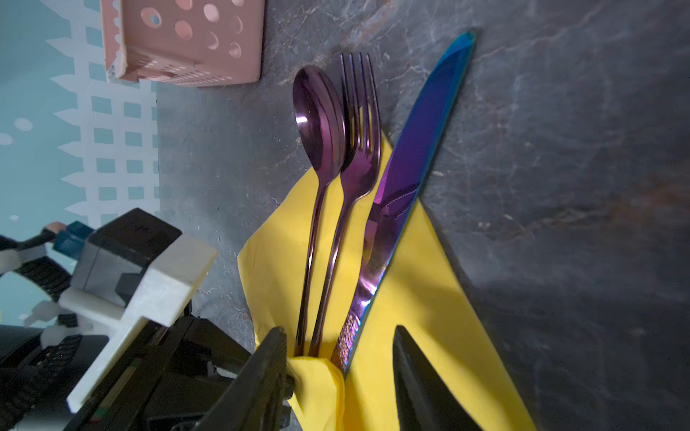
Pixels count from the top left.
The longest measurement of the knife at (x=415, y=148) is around 16.2 cm.
